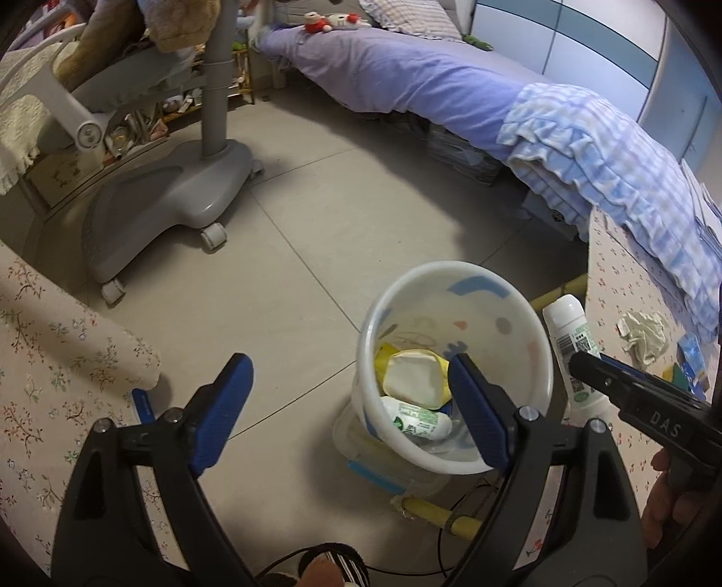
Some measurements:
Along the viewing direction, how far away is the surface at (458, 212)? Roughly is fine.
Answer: About 758 millimeters.
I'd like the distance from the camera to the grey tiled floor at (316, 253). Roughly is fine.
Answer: About 643 millimeters.
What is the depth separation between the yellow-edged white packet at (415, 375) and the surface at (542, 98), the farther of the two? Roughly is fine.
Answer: About 65 millimeters.
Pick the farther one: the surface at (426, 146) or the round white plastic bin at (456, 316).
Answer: The surface at (426, 146).
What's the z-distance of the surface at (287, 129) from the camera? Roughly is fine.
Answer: About 988 millimeters.
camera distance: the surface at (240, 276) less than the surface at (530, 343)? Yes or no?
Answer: No.
